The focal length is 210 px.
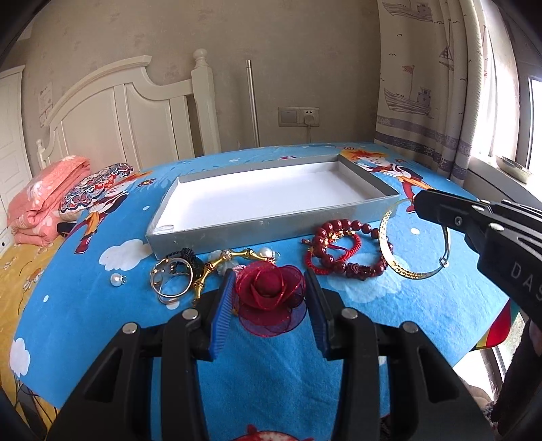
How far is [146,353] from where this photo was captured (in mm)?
62

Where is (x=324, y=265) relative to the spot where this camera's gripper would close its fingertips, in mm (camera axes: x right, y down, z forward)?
(49, 3, 50)

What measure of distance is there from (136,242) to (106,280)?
0.070 metres

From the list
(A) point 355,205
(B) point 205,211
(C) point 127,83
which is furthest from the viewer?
(C) point 127,83

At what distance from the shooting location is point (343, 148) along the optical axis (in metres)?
0.538

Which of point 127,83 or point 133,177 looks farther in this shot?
point 127,83

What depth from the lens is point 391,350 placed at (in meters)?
0.063

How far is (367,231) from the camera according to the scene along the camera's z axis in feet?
0.686

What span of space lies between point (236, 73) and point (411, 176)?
782 mm

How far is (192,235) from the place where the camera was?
0.196 meters

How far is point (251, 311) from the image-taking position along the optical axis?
0.101 metres

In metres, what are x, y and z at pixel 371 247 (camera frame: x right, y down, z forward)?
(0.105, 0.025, 0.199)

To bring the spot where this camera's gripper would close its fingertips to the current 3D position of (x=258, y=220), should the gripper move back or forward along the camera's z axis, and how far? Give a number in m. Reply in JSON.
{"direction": "forward", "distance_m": 0.070}

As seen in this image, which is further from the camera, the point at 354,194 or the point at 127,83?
the point at 127,83

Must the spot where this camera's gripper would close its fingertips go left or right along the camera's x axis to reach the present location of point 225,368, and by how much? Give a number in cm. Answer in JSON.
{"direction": "left", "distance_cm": 2.9}

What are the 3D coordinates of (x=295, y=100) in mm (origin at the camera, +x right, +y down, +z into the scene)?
(106, -525, 779)

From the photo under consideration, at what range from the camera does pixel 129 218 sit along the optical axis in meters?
0.289

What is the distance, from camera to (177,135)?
2.681 ft

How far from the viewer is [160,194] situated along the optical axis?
354 millimetres

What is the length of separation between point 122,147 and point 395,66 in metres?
1.241

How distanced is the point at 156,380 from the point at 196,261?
114 mm

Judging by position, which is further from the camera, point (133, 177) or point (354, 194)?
point (133, 177)

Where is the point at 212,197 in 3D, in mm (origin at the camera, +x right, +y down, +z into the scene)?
(-88, -40, 307)

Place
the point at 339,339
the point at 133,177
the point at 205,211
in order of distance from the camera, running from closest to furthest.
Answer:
the point at 339,339, the point at 205,211, the point at 133,177

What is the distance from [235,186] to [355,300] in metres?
0.251

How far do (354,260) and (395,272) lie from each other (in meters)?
0.043

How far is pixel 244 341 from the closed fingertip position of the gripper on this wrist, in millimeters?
51
